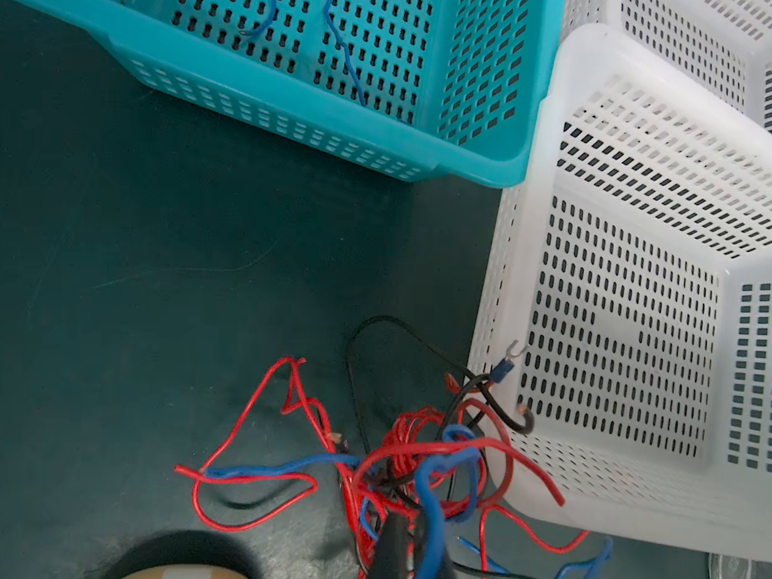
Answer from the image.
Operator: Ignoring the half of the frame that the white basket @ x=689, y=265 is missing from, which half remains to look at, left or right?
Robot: Right
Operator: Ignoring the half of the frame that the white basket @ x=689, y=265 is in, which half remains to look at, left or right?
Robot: Left
